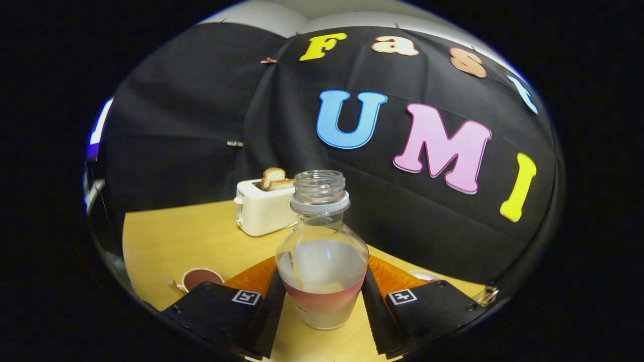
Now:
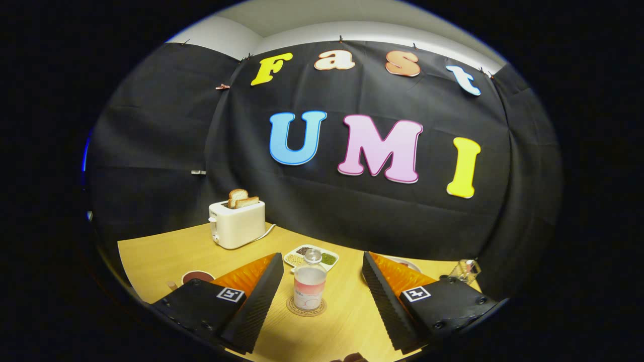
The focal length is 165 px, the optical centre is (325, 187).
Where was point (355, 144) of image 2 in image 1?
[417, 136]
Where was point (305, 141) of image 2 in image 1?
[359, 124]
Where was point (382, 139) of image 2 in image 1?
[449, 137]
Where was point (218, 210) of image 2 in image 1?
[246, 190]
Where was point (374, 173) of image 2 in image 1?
[433, 174]
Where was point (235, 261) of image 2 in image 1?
[254, 253]
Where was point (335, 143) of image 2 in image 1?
[394, 132]
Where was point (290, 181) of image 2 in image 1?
[335, 166]
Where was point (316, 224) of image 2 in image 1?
[355, 220]
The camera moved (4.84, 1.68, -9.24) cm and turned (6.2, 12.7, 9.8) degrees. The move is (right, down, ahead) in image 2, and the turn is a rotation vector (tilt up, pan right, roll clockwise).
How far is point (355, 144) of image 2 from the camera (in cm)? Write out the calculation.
Same point in image 1: (417, 136)
Lens distortion: too large to triangulate
Estimated depth ≈ 67.1 cm
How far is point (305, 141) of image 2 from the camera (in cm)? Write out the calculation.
Same point in image 1: (359, 124)
Lens distortion: too large to triangulate
Estimated depth ≈ 74.4 cm
